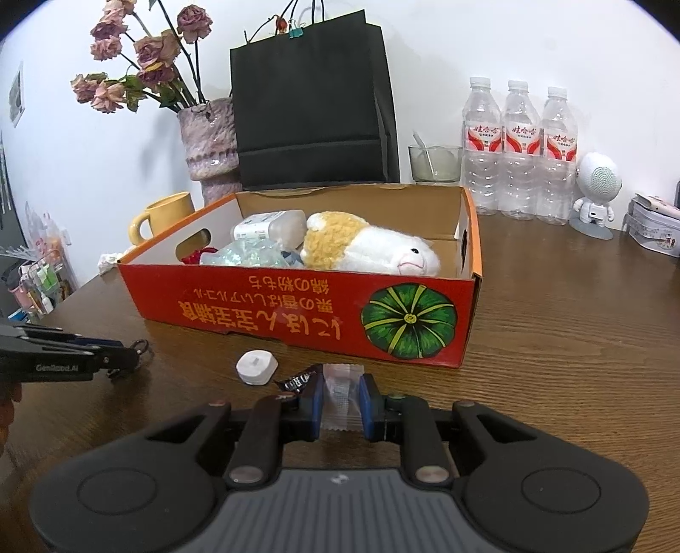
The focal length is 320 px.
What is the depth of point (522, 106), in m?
0.344
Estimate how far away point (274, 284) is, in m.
0.205
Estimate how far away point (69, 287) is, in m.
1.328
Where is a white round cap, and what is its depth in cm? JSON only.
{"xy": [256, 366], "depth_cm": 21.3}
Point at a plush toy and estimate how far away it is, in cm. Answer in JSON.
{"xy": [374, 251], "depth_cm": 25.0}
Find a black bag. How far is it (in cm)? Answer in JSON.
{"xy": [314, 101], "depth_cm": 39.1}
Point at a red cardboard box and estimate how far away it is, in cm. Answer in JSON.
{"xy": [297, 306], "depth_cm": 21.1}
